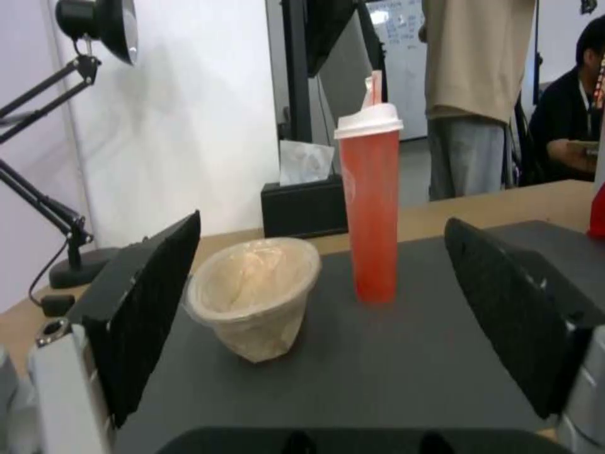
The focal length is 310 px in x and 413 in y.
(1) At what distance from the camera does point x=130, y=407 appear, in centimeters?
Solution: 8.3 centimeters or so.
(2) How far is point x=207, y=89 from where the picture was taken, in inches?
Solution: It's about 31.4 inches away.
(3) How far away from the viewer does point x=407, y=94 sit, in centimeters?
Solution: The camera is 252.3 centimeters from point x=407, y=94.
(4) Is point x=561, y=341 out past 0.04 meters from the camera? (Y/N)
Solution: Y.
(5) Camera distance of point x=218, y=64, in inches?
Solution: About 31.1 inches.
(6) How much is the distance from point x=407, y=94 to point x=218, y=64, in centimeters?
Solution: Just about 211.5 centimeters.
